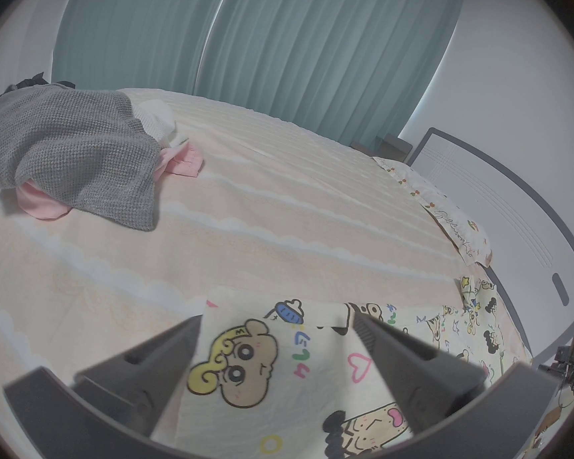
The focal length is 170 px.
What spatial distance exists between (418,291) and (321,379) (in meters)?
0.185

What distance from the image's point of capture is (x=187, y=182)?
0.567ft

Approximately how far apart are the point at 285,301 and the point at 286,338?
0.077ft

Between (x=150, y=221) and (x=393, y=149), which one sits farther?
(x=393, y=149)

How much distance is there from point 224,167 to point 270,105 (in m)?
1.133

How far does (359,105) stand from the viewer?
1.121 m

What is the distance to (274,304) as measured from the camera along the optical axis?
10.4 centimetres

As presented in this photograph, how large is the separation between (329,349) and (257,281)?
0.067 metres

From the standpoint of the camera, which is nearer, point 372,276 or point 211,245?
point 211,245

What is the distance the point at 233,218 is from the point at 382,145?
5.325 ft

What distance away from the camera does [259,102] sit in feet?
3.351

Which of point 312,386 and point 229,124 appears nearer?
point 312,386

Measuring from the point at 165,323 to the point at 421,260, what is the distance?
0.358 m

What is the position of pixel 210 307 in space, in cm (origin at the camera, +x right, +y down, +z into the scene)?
(-4.3, 4.4, 8.7)

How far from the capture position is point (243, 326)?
0.287 ft

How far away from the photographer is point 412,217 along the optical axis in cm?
43.5

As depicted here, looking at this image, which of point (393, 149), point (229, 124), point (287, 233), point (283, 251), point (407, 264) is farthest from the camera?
point (393, 149)

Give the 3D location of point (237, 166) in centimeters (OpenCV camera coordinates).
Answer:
(-7.3, -9.4, 24.1)

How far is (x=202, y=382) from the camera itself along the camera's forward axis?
59 millimetres

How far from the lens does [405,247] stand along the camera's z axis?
0.266 meters

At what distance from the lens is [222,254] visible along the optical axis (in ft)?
0.409

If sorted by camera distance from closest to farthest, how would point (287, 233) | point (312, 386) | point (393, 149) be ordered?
1. point (312, 386)
2. point (287, 233)
3. point (393, 149)

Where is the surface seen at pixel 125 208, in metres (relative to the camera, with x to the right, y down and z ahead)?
(-0.125, -0.017, 0.102)
